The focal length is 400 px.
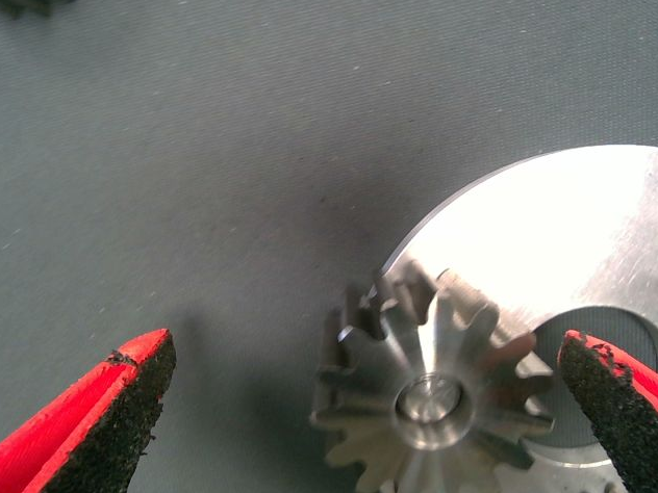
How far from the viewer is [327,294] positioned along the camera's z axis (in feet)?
0.38

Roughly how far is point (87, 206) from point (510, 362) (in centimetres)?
11.5

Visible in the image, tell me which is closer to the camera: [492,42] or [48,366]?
[492,42]

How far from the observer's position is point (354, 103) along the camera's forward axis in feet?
0.35

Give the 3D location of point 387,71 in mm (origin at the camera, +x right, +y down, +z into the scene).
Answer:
(15, -46, 104)

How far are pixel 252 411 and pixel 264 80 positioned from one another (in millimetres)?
98

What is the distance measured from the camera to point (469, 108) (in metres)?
0.11

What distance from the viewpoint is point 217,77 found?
0.342 feet

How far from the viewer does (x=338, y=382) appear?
8.2 cm

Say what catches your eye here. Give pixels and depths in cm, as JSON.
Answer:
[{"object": "larger gear", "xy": [432, 397], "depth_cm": 8.7}]

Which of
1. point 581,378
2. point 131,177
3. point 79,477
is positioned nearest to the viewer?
point 79,477

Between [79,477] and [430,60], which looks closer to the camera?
[79,477]

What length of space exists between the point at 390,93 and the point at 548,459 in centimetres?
12.0

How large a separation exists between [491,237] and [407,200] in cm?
2.4

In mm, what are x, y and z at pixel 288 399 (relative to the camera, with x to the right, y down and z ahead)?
(-12, 48, 125)

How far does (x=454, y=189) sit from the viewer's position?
0.361ft

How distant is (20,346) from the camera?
0.12 meters

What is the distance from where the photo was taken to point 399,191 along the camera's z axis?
0.361ft
